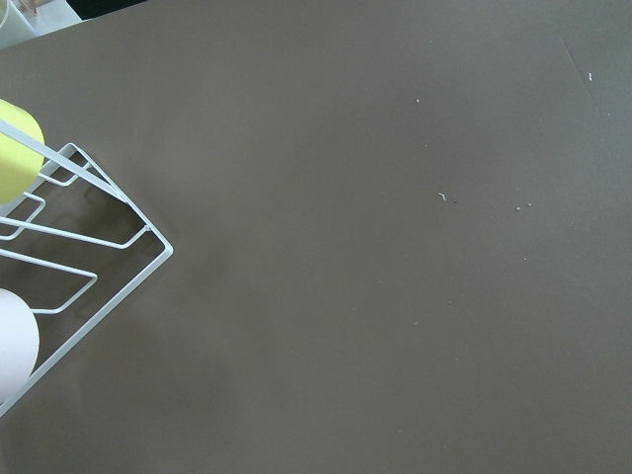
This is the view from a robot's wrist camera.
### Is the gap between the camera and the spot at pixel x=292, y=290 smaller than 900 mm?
yes

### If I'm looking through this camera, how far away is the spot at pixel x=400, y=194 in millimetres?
385

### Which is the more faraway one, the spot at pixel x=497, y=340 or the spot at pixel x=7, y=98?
spot at pixel x=7, y=98

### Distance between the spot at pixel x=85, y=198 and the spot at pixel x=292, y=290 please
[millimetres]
201

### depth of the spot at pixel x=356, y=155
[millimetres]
394

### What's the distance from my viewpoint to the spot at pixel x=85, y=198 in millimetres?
403

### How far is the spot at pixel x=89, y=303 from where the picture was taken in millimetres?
386

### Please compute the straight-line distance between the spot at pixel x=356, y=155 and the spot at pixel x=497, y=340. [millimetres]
188

